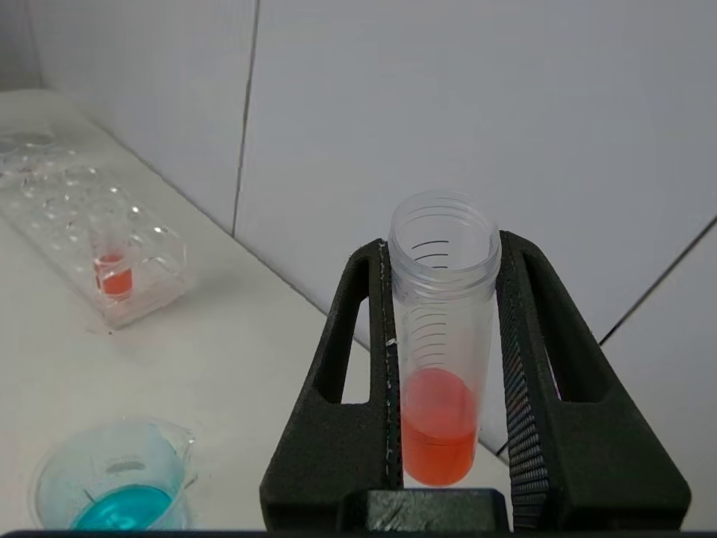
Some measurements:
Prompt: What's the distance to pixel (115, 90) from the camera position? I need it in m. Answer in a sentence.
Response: The distance from the camera to pixel (115, 90) is 0.633 meters.

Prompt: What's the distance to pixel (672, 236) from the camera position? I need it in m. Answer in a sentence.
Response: Along the camera's viewing axis, pixel (672, 236) is 0.301 meters out.

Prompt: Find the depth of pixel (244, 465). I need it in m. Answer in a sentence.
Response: The estimated depth of pixel (244, 465) from the camera is 0.413 meters.

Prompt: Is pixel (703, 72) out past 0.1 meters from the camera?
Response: Yes.

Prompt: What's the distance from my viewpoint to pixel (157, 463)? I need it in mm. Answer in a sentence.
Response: In this image, the depth of pixel (157, 463) is roughly 349 millimeters.

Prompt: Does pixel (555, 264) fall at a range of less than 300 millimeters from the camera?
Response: No.

